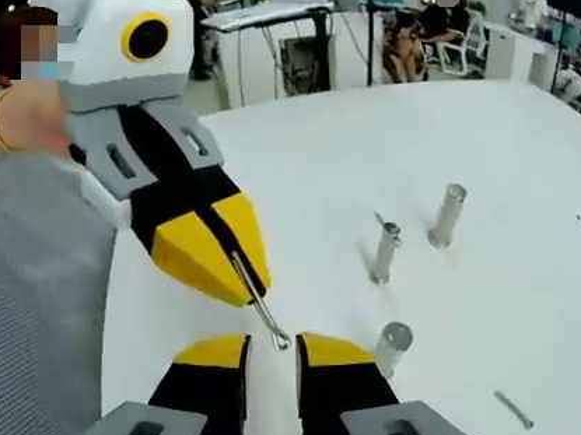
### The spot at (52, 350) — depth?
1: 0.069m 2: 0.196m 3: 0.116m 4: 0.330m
2

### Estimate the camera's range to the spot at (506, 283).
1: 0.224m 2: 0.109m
1

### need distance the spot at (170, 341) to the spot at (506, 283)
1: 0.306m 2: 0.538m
1

